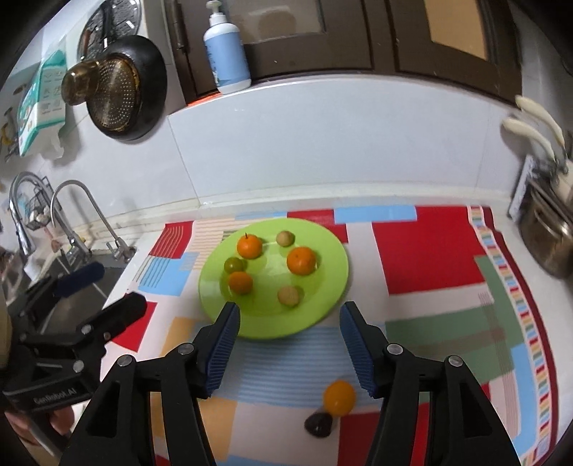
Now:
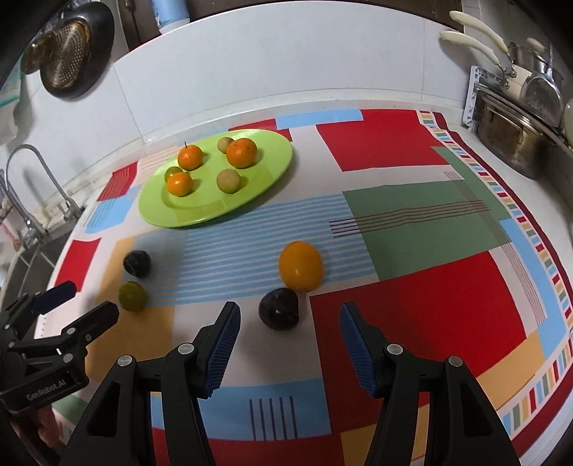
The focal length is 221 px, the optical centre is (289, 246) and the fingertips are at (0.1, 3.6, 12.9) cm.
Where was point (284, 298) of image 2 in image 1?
[323, 421]
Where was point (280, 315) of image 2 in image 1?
[319, 430]
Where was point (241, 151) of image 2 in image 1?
[301, 263]
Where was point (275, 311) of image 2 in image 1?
[316, 427]
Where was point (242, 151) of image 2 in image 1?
[302, 263]
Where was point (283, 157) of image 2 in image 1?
[339, 272]
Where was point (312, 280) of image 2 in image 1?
[345, 410]
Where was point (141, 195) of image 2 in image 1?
[199, 273]
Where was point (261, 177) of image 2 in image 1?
[317, 294]
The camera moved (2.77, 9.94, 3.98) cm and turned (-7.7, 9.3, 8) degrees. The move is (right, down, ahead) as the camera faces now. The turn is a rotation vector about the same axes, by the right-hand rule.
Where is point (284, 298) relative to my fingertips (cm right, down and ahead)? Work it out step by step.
In image 1: (323, 421)
Lens distortion: too large to triangulate
Depth by eye: about 13.5 cm
Right of the camera = (x - centre x) * depth / focal length = (284 - 289) * 13.5 / 221 = -0.3 cm
Down from the camera = (y - centre y) * depth / focal length = (298 - 246) * 13.5 / 221 = 3.2 cm
Offset = (right, down, depth) - fingertips = (-0.3, 3.2, 13.5) - (0.1, 3.6, 12.9) = (-0.4, -0.4, 0.6) cm
Between the fingers? maybe
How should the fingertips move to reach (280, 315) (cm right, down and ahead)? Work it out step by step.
In image 1: (319, 430)
Lens distortion: too large to triangulate
Depth by eye: about 13.0 cm
Right of the camera = (x - centre x) * depth / focal length = (280 - 289) * 13.0 / 221 = -0.5 cm
Down from the camera = (y - centre y) * depth / focal length = (315 - 246) * 13.0 / 221 = 4.1 cm
Offset = (right, down, depth) - fingertips = (-0.5, 4.1, 13.0) - (0.1, 3.6, 12.9) = (-0.6, 0.5, 0.1) cm
Between the fingers? yes
